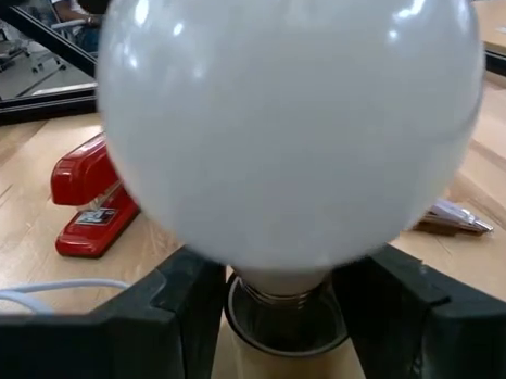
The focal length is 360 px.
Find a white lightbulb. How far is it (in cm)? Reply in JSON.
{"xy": [287, 152], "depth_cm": 4.9}
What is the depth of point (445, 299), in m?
0.061
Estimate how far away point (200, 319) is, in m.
0.072
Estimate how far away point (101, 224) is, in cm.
25.9
